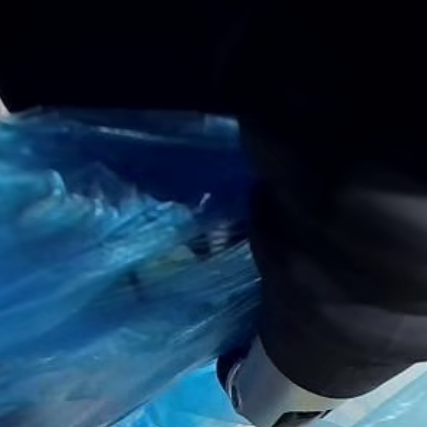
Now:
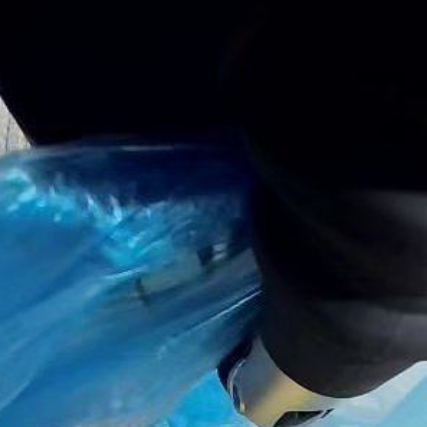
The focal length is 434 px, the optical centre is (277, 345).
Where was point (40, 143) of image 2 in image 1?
on the gripper
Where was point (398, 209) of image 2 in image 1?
on the gripper
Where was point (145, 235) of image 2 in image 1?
moved
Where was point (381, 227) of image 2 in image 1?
on the gripper
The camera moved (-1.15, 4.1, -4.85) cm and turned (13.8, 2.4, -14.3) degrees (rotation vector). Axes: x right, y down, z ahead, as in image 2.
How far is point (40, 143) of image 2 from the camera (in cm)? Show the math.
In image 1: it moves with the camera, so can't triangulate
Depth by eye ≈ 7.7 cm
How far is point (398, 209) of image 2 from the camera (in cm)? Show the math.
In image 1: it moves with the camera, so can't triangulate
Depth by eye ≈ 5.9 cm
